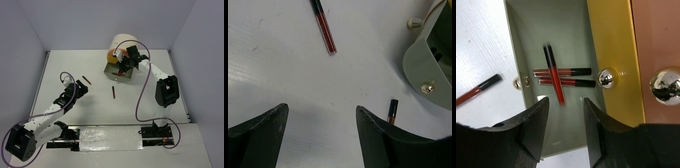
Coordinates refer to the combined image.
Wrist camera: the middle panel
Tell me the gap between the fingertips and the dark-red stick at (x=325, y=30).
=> 5.8 in
